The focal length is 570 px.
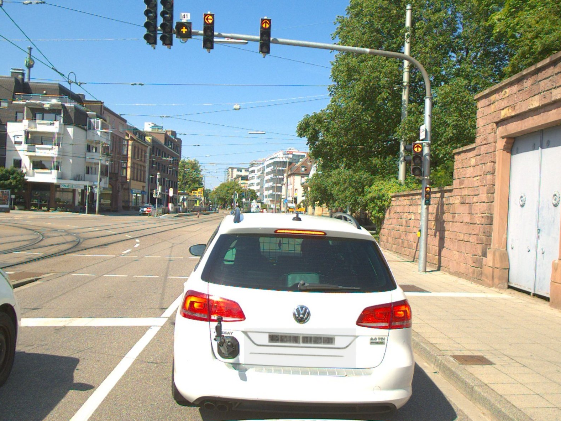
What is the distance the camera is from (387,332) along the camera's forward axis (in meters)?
3.66

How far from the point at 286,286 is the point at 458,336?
377 cm

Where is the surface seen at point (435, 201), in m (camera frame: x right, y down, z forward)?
(4.32, -0.25, 16.05)

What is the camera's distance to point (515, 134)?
36.6ft

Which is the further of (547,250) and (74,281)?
(74,281)

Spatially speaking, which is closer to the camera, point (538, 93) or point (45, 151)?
point (538, 93)

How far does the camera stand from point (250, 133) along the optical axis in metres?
57.8

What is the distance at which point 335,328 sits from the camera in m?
3.57

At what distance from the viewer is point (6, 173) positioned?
64344 mm

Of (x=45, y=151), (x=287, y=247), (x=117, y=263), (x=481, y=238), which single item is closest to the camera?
(x=287, y=247)

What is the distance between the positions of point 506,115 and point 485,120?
1.05 metres

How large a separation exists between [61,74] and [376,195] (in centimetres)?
1197

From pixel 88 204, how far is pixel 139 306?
64.5 metres

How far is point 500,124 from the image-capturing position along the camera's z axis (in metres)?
11.8

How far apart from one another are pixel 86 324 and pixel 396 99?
22.8 meters

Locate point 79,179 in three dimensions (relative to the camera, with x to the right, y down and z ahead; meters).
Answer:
(-24.91, -3.68, 71.22)

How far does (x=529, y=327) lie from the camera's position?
725cm

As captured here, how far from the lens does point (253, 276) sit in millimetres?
3595

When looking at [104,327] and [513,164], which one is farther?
[513,164]

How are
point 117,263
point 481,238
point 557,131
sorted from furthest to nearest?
point 117,263 → point 481,238 → point 557,131

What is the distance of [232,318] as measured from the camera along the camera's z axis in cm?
384

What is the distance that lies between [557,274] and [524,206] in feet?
7.21

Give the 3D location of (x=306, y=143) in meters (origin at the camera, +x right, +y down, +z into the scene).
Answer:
(1.35, -3.34, 30.01)
